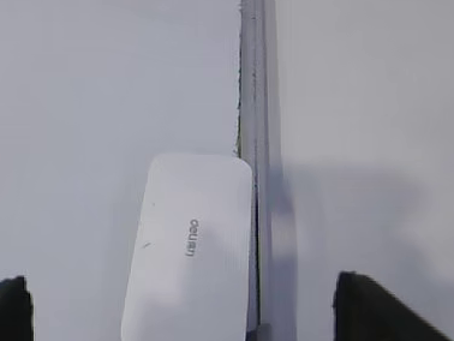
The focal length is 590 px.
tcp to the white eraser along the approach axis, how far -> 16.0cm
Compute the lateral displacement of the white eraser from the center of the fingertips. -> right by 0.8cm
